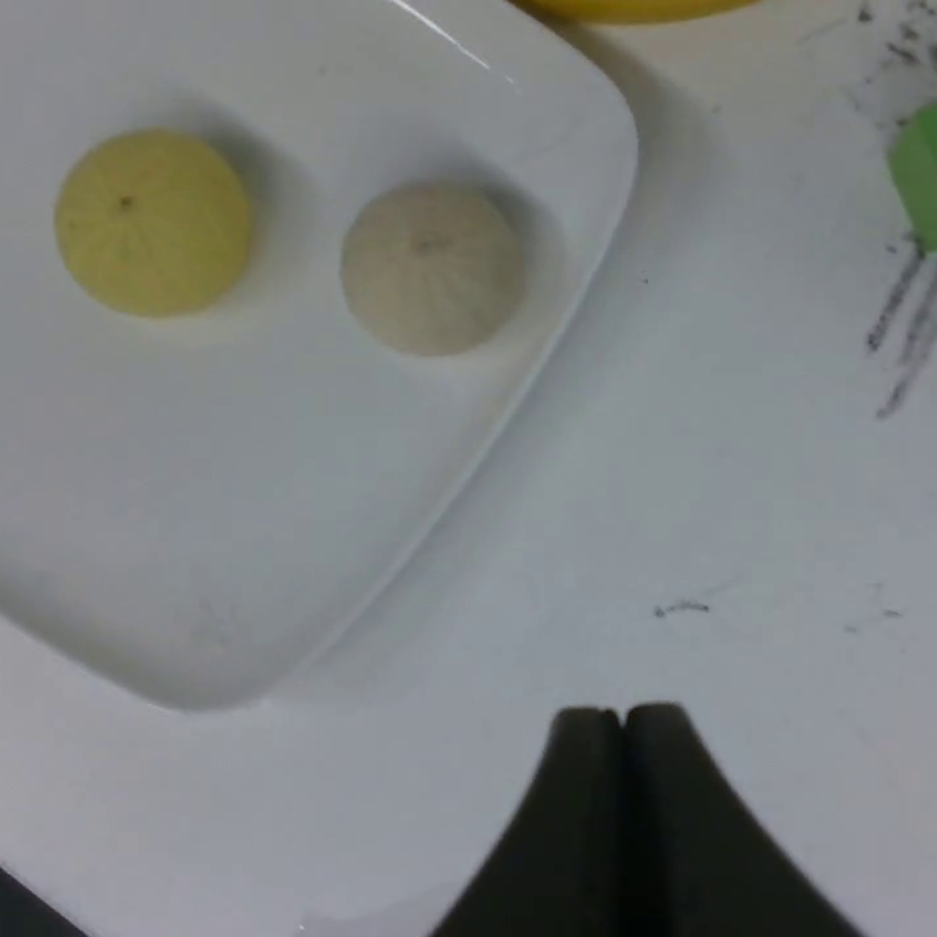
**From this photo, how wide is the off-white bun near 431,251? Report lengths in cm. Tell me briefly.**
To grasp the off-white bun near 431,251, the gripper must open about 5.2 cm.

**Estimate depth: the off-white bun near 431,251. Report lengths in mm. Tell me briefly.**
The off-white bun near 431,251 is at a depth of 333 mm.

